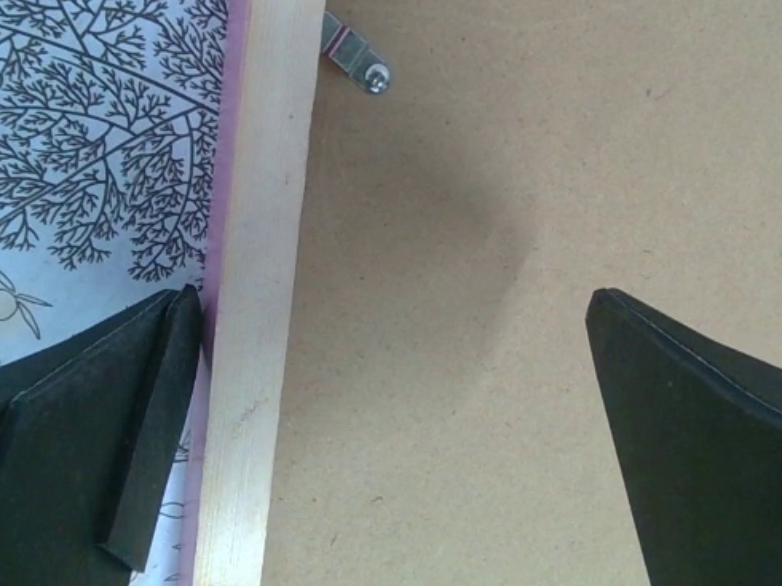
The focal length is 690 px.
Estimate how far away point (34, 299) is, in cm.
14.0
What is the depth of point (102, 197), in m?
0.141
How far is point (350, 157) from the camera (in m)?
0.159
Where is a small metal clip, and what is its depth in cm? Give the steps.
Pixel: (345, 47)
Endpoints: (322, 28), (388, 86)
Span in pixels = sqrt((388 - 322)**2 + (86 - 28)**2) = 88 px
Real span ~ 1.9 cm
Depth = focal length * real span / span in pixels = 690 * 1.9 / 88 = 14.9 cm
